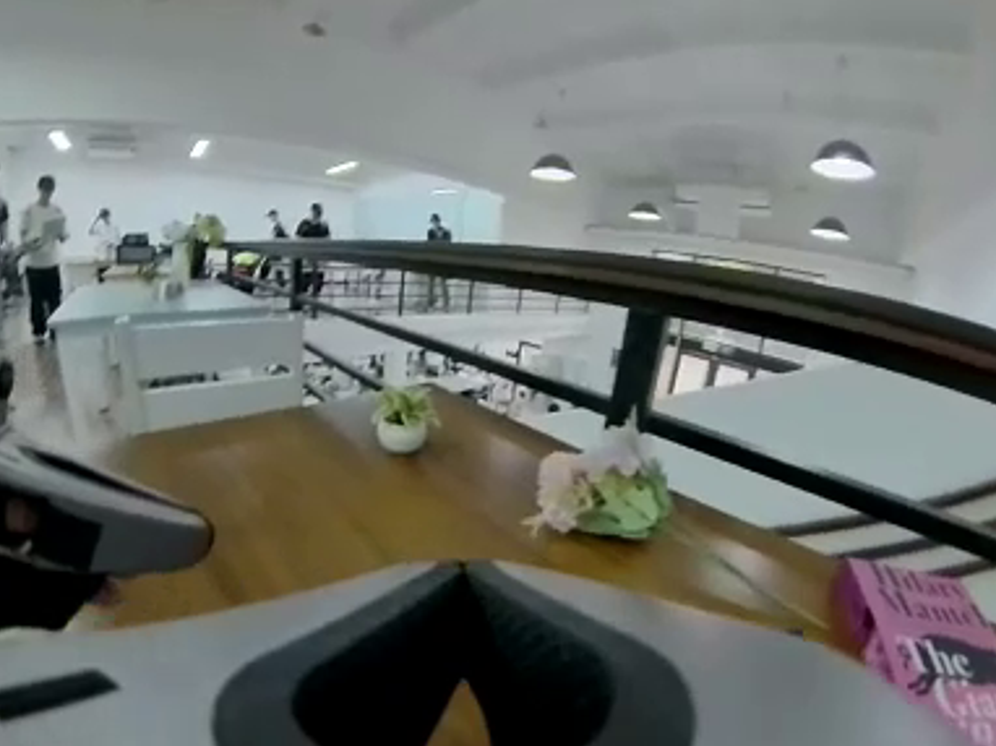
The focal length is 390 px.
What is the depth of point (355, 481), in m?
0.421
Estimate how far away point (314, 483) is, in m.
0.403
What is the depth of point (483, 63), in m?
3.750
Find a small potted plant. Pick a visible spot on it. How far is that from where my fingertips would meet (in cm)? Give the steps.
Where the fingertips would meet: at (438, 549), depth ≈ 10.7 cm
Small potted plant: at (405, 413), depth ≈ 48.0 cm
Forward = object depth - fingertip depth = 48.0 - 10.7 = 37.3 cm
Right of the fingertips ≈ -6.4 cm
Down from the fingertips ≈ 0.7 cm
Total distance = √(forward² + right² + down²) = √(37.3² + (-6.4)² + 0.7²) = 37.9 cm
